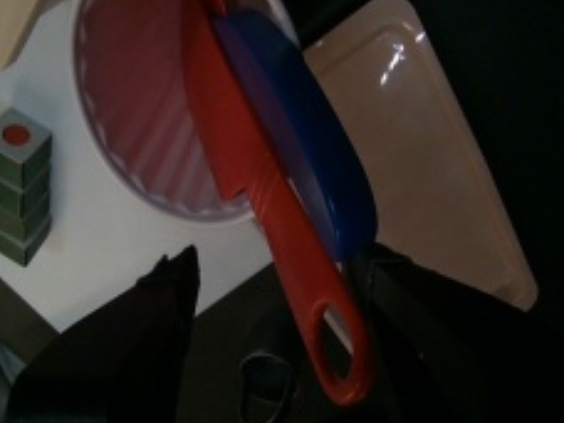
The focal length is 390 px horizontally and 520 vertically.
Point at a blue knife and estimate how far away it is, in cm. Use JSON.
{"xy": [305, 134], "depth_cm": 12.1}
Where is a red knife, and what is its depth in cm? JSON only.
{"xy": [278, 223], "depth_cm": 15.0}
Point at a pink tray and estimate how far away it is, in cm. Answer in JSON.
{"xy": [441, 149], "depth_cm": 25.7}
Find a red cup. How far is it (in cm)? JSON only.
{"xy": [169, 85], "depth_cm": 22.5}
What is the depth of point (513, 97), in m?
0.23
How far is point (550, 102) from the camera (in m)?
0.23
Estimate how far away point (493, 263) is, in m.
0.29
